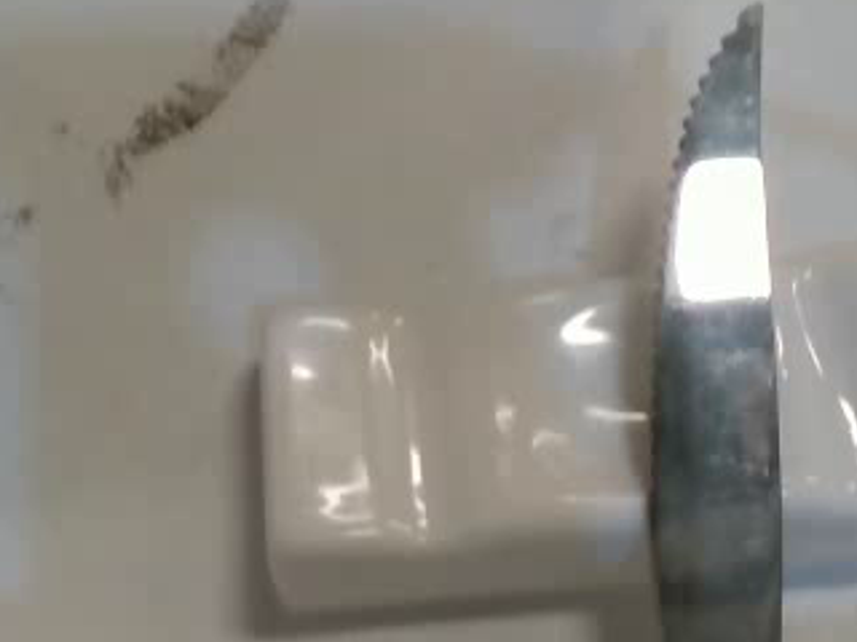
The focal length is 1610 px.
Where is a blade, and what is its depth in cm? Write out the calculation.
Location: (716, 357)
Opposite edges: (652, 500), (777, 500)
Apparent size = 777 - 652 = 125 px
Real size ≈ 1.7 cm
Distance from the camera = focal length × real size / apparent size = 1610 × 1.7 / 125 = 21.9 cm
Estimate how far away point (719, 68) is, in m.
0.25
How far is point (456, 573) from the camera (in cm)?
22.7
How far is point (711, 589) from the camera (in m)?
0.22
